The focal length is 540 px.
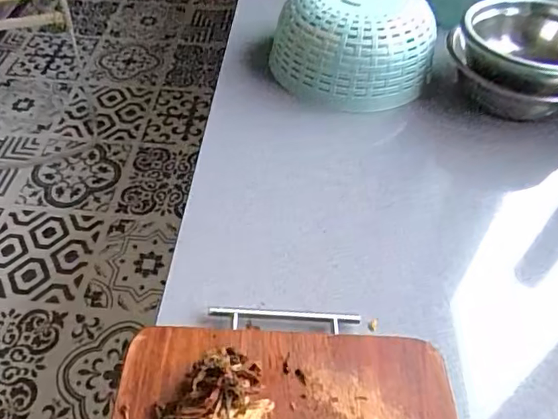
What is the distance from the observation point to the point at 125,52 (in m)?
2.406

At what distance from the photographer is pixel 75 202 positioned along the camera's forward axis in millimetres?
1725

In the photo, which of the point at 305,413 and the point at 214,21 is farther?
the point at 214,21

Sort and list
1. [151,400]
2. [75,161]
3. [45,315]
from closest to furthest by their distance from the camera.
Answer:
[151,400] < [45,315] < [75,161]

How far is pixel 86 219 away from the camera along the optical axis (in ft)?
5.510

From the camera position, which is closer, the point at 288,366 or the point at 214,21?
the point at 288,366

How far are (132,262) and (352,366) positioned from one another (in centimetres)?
121.6

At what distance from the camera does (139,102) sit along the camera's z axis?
2.139 metres

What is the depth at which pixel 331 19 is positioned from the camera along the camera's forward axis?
0.729m

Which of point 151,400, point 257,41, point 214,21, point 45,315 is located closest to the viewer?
point 151,400

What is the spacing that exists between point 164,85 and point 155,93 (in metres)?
0.073

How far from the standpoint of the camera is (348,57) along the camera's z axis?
0.729 metres

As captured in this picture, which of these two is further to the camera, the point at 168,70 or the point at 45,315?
the point at 168,70

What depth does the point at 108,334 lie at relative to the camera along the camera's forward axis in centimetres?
140.6

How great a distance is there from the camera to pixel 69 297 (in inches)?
58.76

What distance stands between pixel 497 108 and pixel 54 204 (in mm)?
1428

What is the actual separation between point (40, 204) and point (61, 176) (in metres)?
0.137

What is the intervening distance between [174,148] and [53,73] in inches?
28.05

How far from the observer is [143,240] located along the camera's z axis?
5.329ft

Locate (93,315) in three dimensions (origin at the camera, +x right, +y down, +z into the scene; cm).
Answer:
(-51.4, 29.2, 145.1)

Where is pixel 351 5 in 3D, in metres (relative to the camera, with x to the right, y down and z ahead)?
(0.098, -0.278, 0.738)

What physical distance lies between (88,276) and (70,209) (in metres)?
0.284

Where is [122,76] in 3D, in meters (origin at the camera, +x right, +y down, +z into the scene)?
(-0.670, -0.565, 2.235)
